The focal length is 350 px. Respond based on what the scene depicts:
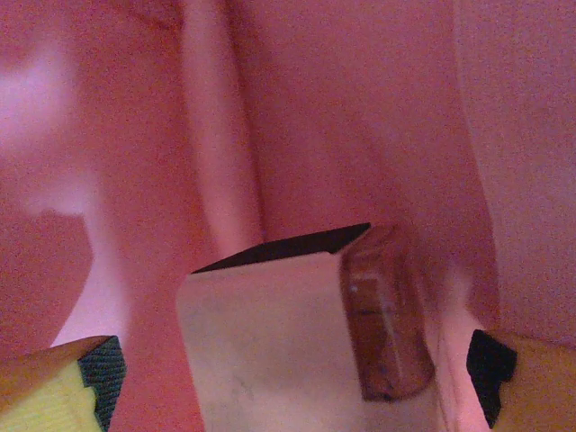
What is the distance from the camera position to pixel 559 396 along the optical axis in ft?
0.210

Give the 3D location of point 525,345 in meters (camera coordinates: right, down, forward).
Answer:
(0.053, 0.029, 0.079)

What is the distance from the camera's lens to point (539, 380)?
0.069 m

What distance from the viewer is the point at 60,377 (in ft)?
0.231

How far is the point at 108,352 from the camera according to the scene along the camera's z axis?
0.286ft

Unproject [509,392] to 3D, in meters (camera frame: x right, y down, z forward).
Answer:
(0.049, 0.040, 0.078)

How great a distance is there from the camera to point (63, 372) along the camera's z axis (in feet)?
0.234

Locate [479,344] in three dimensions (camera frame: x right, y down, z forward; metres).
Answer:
(0.048, 0.033, 0.089)

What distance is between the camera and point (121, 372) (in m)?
0.094

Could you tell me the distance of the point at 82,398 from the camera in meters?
0.077

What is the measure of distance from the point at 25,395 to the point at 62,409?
11 millimetres

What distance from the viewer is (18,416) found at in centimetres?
6.0

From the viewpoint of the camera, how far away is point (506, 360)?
79 millimetres
